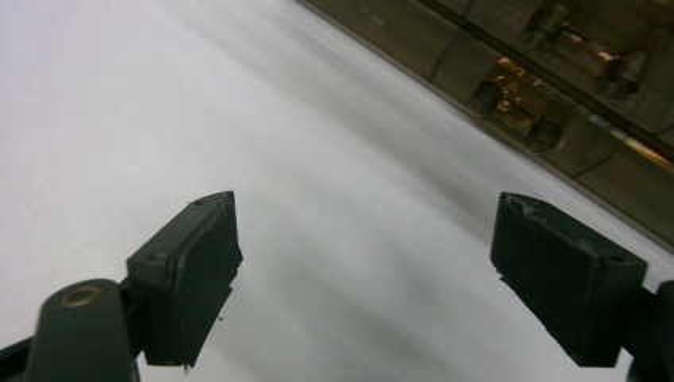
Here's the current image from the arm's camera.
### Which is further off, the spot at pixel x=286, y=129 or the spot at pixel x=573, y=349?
My answer is the spot at pixel x=286, y=129.

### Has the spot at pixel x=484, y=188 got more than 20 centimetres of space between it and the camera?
no

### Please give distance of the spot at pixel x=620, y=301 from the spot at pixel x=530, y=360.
They're about 7.1 centimetres apart.

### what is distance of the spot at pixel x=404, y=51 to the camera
It's about 14.9 centimetres away.

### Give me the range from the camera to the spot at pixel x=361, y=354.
The spot at pixel x=361, y=354 sits about 11.5 centimetres away.

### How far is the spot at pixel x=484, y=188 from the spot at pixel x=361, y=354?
Roughly 8.0 centimetres in a straight line.

